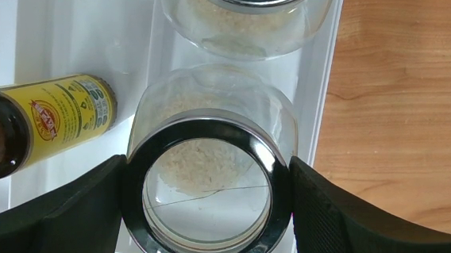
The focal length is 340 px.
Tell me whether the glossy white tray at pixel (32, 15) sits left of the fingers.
yes
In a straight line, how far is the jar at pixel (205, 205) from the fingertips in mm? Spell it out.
seventeen millimetres
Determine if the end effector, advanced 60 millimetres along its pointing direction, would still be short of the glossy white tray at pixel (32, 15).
yes
